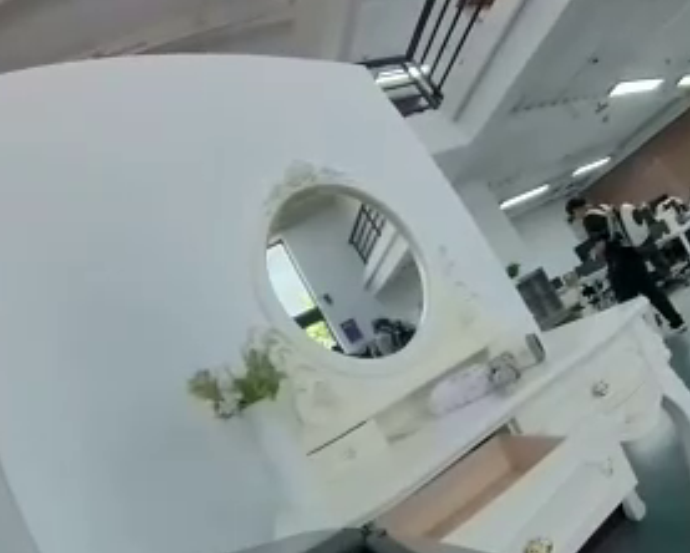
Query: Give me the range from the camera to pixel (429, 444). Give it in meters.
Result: Measured from the camera, pixel (429, 444) is 0.645 m away.
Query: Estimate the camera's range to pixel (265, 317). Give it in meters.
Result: From where the picture was taken, pixel (265, 317) is about 1.012 m away.
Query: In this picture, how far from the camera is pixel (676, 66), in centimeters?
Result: The distance between the lens and pixel (676, 66) is 359.5 cm.
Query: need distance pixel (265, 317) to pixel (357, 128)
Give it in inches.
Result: The segment joining pixel (265, 317) and pixel (357, 128) has a length of 29.7 in.
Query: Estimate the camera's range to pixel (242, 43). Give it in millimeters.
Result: The camera is separated from pixel (242, 43) by 4772 mm.
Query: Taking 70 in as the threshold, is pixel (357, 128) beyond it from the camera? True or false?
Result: False.
